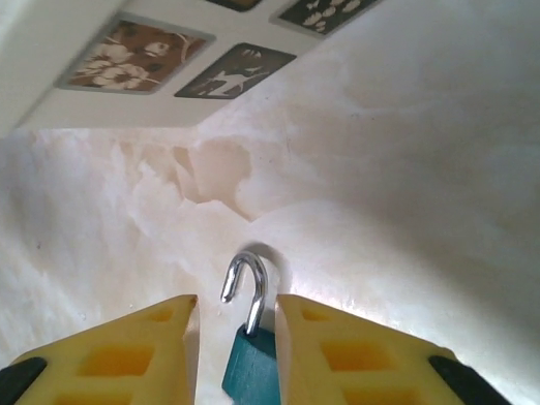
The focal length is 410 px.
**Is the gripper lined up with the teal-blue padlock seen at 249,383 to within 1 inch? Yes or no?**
no

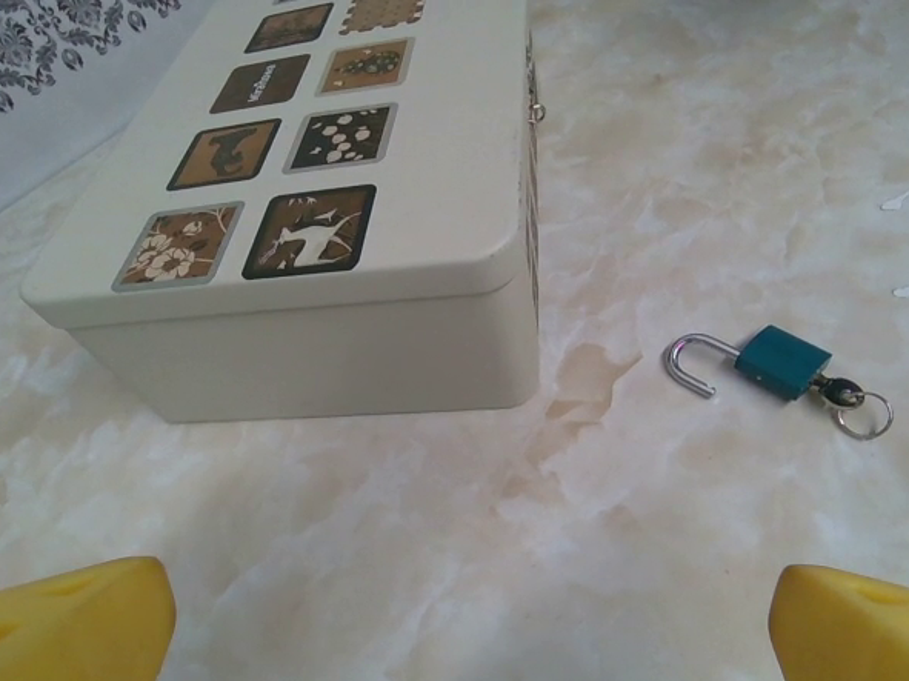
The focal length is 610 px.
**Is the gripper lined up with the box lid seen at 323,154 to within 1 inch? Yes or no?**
no

